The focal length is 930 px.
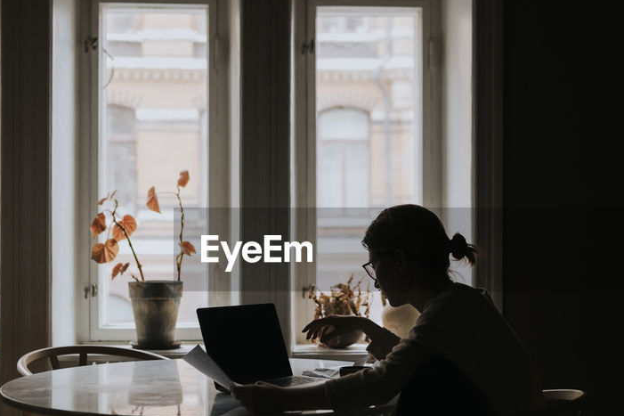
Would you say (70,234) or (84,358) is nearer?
(84,358)

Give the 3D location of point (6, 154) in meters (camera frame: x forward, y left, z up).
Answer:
(3.81, 1.23, 0.21)

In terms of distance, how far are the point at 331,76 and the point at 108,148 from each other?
107 cm

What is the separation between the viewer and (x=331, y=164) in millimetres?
4313

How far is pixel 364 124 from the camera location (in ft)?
14.2

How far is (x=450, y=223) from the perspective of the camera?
420 cm

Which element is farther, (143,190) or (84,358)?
(143,190)

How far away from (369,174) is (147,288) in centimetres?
115

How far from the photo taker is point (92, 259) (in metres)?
4.14

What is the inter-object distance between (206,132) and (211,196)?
0.97ft

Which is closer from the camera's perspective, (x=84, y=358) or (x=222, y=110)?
(x=84, y=358)

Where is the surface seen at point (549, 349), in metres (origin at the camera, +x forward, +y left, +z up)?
(3.85, -1.00, -0.59)

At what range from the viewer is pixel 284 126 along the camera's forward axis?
3886 millimetres

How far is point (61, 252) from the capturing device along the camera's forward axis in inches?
155

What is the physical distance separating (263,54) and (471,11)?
88 centimetres

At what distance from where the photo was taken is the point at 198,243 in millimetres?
4256

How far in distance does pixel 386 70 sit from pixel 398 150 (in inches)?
14.5

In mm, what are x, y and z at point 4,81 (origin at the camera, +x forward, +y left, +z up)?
(3832, 1241, 508)

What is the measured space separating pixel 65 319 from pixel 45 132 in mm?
801

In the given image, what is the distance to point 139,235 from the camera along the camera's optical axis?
14.1 feet

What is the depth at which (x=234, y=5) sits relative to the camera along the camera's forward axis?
4.10 m
